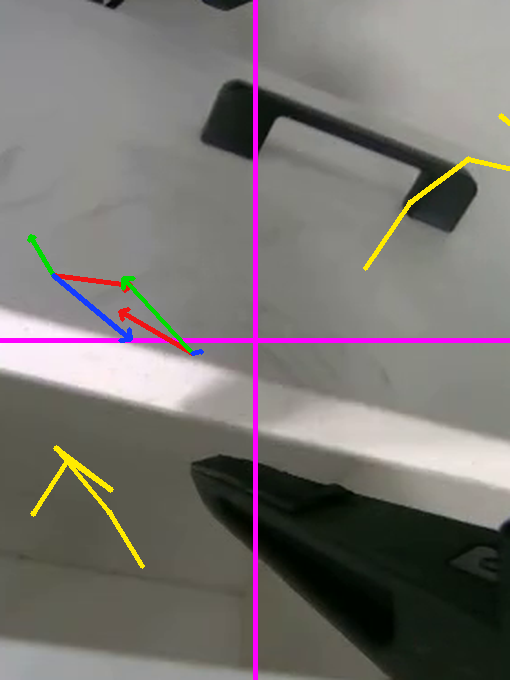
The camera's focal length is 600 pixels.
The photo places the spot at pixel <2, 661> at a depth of 0.200 meters.
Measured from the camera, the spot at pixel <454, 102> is 0.580 meters away.
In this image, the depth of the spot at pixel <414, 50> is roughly 0.546 meters.
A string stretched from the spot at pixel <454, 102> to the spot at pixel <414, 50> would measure 0.071 meters.
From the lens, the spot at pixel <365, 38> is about 0.542 meters away.
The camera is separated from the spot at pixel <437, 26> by 0.532 meters.
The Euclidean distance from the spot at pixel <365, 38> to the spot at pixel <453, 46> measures 0.084 meters.
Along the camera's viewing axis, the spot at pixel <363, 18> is 0.533 meters out.
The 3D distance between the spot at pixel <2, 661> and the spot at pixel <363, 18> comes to 0.552 meters.
